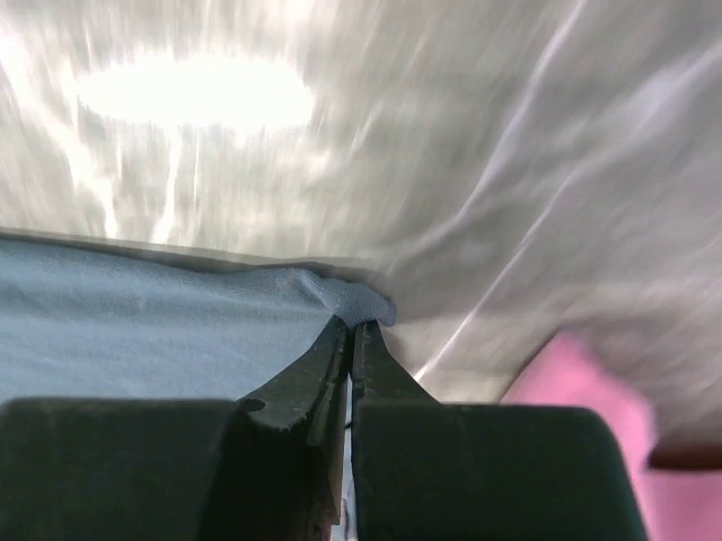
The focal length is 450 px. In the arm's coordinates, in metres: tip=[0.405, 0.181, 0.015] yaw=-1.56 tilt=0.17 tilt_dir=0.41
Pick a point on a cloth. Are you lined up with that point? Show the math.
Cloth: pixel (680, 502)
Where the gripper would land: (354, 320)
Error right in the image ≈ 0.131 m
Error up in the image ≈ -0.074 m
Image right, in the arm's axes = (cos(yaw), sin(yaw)) = (cos(-1.56), sin(-1.56)) = (0.011, -1.000)
Image up, in the arm's axes = (-sin(yaw), cos(yaw)) = (1.000, 0.011)
Move = error right × image right + error up × image up = 0.131 × (0.011, -1.000) + (-0.074) × (1.000, 0.011) = (-0.073, -0.132) m
Goal = tip + move = (0.405, 0.181) + (-0.073, -0.132) = (0.332, 0.049) m
Length of the move = √((-0.073)² + (-0.132)²) = 0.151 m
Lined up (within 0.02 m)? 0.151 ≥ 0.02, so no
